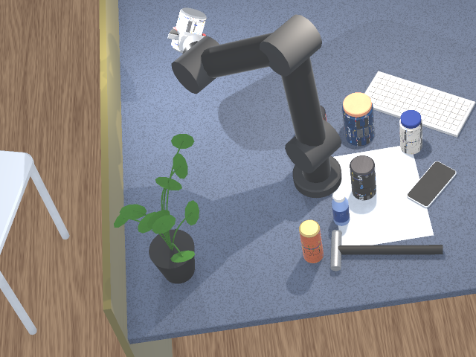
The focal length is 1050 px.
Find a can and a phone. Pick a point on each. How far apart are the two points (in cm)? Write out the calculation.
Can: at (363, 177), depth ≈ 274.2 cm
Phone: at (431, 184), depth ≈ 282.1 cm
Gap across the image ≈ 19.4 cm
Depth gap = 282.1 − 274.2 = 7.9 cm
Straight-line distance = √(gap across the image² + depth gap²) = √(19.4² + 7.9²) = 20.9 cm
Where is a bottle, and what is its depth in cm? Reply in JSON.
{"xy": [340, 208], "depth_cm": 273.0}
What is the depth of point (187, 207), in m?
2.663
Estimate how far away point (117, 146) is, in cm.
297.2
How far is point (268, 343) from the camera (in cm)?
338.2
